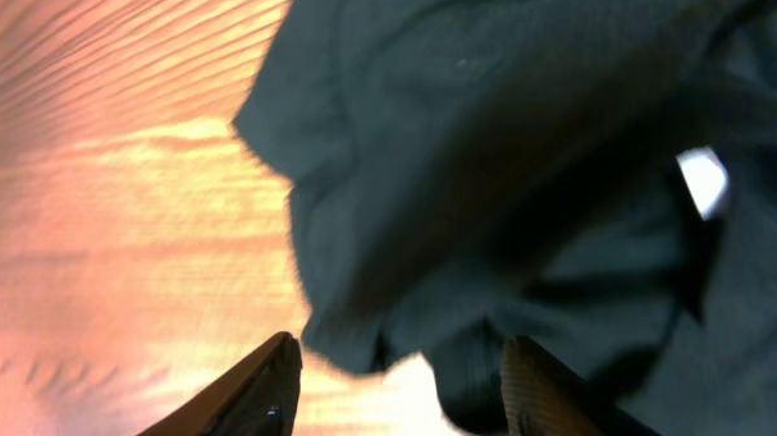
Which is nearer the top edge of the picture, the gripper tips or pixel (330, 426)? the gripper tips
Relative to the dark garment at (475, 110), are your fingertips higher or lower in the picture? lower
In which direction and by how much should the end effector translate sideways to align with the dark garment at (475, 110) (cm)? 3.4 centimeters right
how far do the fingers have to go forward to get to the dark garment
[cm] 11.9 centimeters
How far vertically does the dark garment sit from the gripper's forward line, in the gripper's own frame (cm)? 3.1 centimeters up
